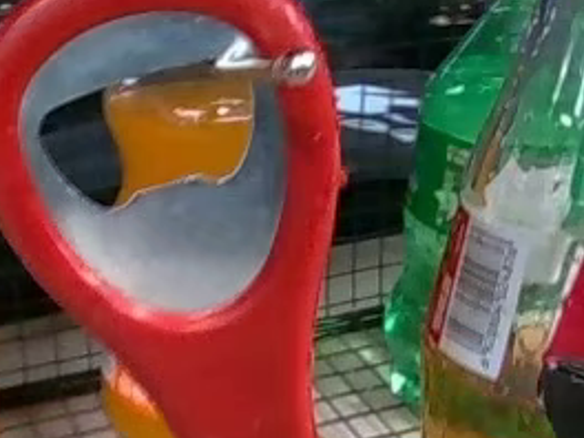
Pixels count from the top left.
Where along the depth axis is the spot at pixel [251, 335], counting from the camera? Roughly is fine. The distance from the camera to the spot at pixel [251, 335] is 16 centimeters.
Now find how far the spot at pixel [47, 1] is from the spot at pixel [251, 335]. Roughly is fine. The real-world distance between the spot at pixel [251, 335] and the spot at pixel [47, 1] is approximately 7 centimeters.
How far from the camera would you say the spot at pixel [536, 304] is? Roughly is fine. Measured from the camera, the spot at pixel [536, 304] is 20 centimeters away.
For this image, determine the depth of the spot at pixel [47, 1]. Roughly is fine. In this image, the depth of the spot at pixel [47, 1] is roughly 15 centimeters.
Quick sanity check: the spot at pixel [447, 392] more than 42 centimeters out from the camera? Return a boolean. false
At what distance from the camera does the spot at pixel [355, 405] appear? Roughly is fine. From the viewpoint of this photo, the spot at pixel [355, 405] is 32 centimeters away.
